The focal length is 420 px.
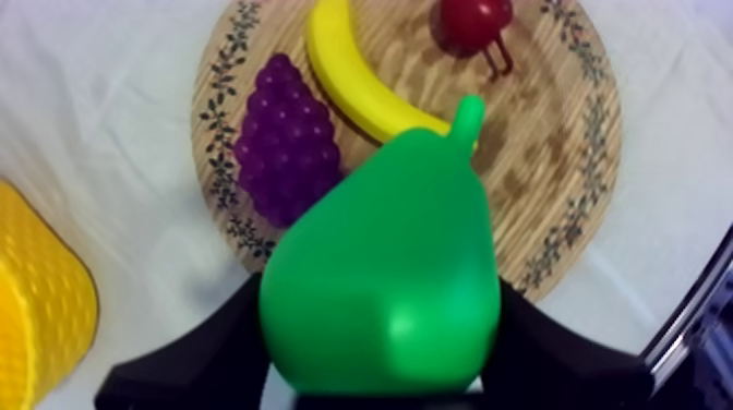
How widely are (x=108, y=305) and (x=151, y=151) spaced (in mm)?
153

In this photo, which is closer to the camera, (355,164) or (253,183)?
(253,183)

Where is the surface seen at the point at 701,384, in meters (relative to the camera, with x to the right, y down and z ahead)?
(0.358, 0.188, 0.312)

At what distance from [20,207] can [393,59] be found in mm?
370

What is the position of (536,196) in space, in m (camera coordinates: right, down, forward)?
(0.131, -0.009, 0.306)

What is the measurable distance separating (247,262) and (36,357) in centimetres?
18.3

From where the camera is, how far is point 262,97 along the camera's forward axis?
10.63 inches

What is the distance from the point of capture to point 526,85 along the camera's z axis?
300 millimetres

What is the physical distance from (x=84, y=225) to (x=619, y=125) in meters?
0.472

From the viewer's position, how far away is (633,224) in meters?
0.308

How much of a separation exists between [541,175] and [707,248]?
20.3 centimetres

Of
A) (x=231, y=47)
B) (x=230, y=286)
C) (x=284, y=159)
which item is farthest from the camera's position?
(x=230, y=286)

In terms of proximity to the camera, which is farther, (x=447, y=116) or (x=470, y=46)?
(x=447, y=116)

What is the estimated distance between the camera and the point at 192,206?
12.63 inches

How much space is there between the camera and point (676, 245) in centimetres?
30.7

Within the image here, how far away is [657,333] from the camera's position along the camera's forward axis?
31.6 cm

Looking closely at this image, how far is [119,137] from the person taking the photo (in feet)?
1.033

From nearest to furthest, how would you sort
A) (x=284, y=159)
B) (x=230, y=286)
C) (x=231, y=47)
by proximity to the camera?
1. (x=284, y=159)
2. (x=231, y=47)
3. (x=230, y=286)

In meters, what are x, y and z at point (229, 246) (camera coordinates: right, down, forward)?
(-0.105, 0.030, 0.314)

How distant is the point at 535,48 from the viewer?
0.296 meters

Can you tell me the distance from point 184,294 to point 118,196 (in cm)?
10.4

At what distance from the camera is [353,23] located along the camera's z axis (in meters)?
0.282

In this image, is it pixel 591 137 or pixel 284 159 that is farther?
pixel 591 137
